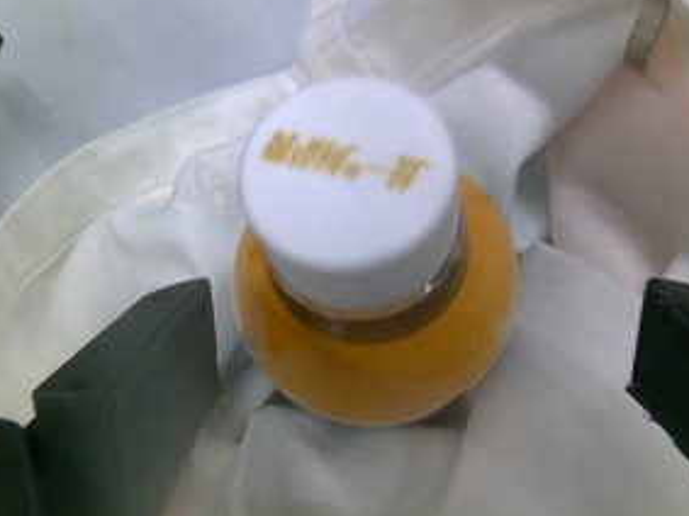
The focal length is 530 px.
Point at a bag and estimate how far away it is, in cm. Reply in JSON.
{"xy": [661, 159], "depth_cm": 16.5}
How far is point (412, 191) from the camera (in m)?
0.07
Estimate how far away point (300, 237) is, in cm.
6.6
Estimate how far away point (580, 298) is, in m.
0.14
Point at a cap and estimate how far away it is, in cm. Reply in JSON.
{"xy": [349, 183], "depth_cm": 6.7}
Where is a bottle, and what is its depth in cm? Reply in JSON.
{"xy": [373, 273], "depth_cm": 6.7}
